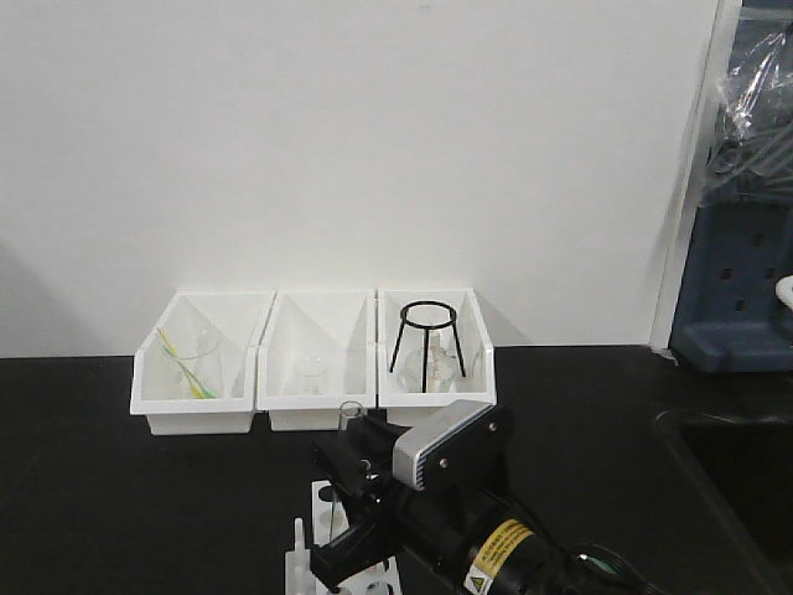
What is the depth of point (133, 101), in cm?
85.6
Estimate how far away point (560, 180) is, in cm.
92.0
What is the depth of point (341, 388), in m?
0.920
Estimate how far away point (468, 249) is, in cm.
95.8
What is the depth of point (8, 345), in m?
0.986
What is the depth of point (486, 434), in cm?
35.5
